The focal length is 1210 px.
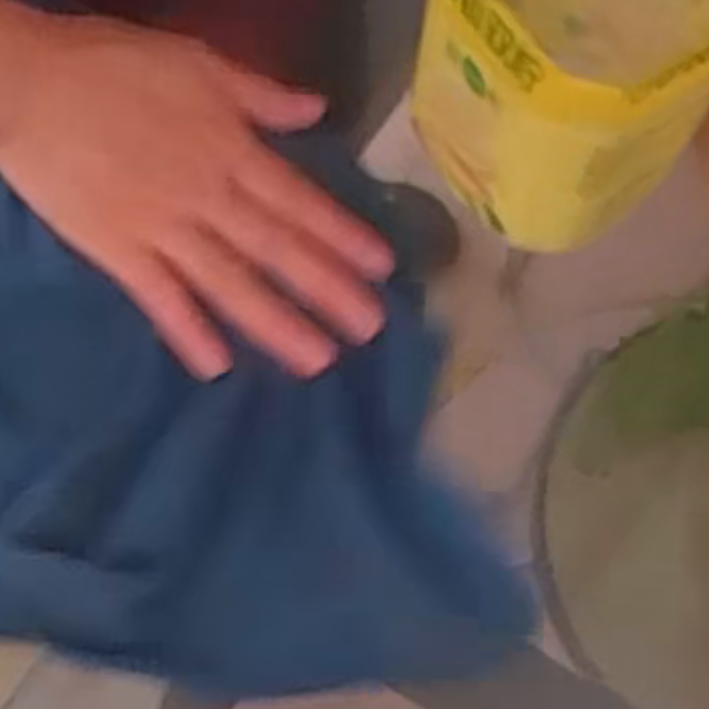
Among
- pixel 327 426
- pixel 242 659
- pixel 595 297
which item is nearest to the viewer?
pixel 242 659

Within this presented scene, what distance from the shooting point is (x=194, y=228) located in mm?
475

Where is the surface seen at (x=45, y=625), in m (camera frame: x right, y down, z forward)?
(-0.109, 0.095, 0.416)

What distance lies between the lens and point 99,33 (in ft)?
1.537

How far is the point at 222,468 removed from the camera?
445 millimetres

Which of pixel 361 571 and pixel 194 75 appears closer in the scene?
pixel 361 571

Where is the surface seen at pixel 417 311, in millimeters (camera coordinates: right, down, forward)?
(25, -16, 476)

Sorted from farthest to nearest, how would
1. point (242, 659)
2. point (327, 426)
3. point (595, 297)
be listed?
point (595, 297) > point (327, 426) > point (242, 659)

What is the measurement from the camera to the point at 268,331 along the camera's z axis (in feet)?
1.539

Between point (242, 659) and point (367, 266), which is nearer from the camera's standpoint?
point (242, 659)

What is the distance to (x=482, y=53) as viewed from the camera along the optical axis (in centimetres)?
41.4

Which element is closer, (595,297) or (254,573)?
(254,573)

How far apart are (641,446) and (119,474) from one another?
0.360 meters

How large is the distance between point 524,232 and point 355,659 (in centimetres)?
17.3

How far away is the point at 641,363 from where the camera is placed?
0.709 meters

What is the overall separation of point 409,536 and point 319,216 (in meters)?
0.132

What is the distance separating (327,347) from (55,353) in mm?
105

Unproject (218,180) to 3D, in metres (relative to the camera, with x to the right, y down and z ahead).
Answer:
(-0.053, -0.066, 0.479)

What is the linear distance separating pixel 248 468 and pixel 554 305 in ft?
1.364

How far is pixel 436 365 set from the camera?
0.470m

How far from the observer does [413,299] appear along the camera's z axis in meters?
0.479

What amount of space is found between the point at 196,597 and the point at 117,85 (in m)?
0.194

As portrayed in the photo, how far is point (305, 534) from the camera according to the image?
1.431ft
